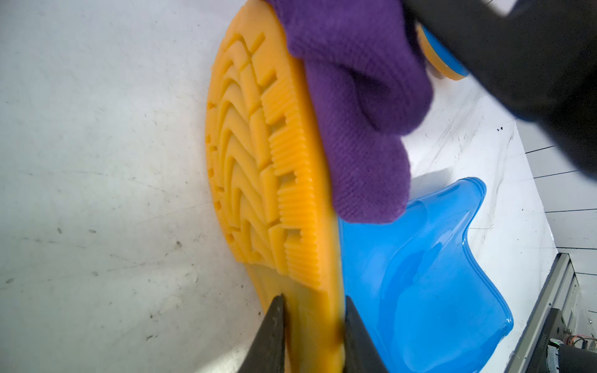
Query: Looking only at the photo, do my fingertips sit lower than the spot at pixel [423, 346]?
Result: No.
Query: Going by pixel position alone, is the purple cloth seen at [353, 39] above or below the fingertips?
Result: Above.
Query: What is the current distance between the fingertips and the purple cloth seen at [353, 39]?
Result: 9.6cm.
